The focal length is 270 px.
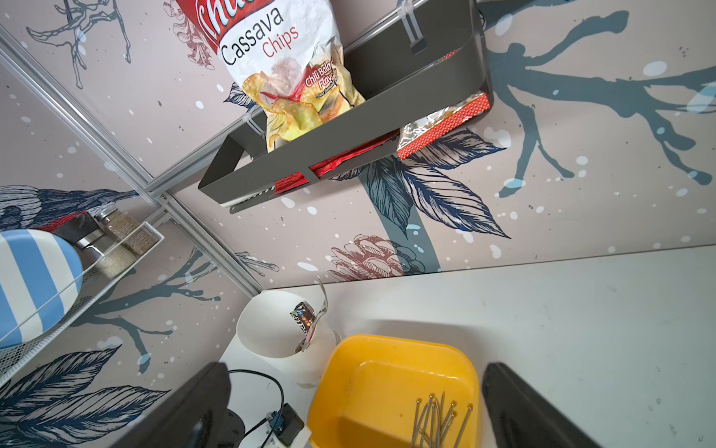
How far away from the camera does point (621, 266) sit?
1.317 feet

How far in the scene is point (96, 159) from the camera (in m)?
0.616

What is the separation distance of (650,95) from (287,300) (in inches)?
23.38

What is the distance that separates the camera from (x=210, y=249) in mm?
778

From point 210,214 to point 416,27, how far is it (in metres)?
0.664

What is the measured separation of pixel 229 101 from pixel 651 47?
59.4cm

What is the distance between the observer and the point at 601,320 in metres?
0.367

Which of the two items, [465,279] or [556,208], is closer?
[556,208]

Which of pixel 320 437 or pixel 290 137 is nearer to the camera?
pixel 290 137

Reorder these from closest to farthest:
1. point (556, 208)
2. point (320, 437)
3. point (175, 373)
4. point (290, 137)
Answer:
point (290, 137) < point (320, 437) < point (556, 208) < point (175, 373)

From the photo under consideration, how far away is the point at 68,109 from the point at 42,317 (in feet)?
1.347

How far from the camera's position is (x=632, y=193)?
385mm

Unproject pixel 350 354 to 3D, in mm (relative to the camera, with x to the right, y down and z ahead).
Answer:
(-14, 215, 470)

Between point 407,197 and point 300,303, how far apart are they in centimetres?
27.6

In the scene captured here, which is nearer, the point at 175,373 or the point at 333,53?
the point at 333,53

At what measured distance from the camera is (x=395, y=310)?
0.545 m

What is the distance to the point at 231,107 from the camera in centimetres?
49.3

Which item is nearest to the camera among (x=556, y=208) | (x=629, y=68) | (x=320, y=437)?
(x=629, y=68)

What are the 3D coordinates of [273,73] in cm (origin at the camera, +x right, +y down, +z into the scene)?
(-9.8, -16.3, 30.6)

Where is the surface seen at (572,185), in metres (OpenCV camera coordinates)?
(0.325, -0.054, 0.406)

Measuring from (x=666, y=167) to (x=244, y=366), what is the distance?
84.0 cm

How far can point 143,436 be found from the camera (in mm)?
61

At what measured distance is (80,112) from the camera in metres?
0.585
